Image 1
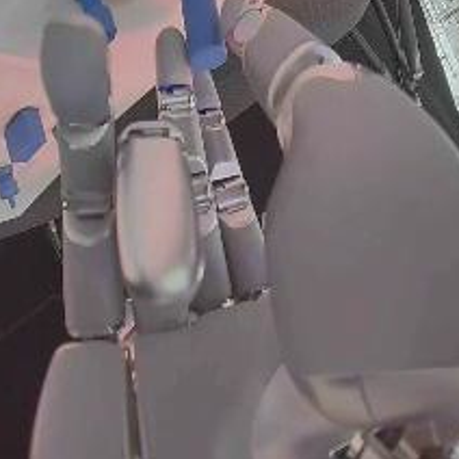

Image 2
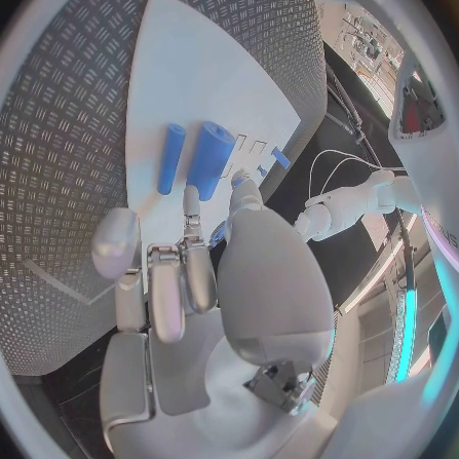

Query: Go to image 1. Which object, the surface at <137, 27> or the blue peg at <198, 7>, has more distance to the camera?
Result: The surface at <137, 27>
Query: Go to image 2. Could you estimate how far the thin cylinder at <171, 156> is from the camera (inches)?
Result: 4.1in
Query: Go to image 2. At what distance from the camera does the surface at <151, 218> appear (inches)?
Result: 5.8in
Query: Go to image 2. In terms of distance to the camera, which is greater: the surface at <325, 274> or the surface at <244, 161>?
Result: The surface at <325, 274>
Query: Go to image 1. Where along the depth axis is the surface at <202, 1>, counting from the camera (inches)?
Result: 4.1in
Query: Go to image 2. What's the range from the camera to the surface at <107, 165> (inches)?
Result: 3.2in
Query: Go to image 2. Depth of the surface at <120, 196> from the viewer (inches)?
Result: 4.4in
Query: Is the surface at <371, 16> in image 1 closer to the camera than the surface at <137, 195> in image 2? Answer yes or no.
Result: No
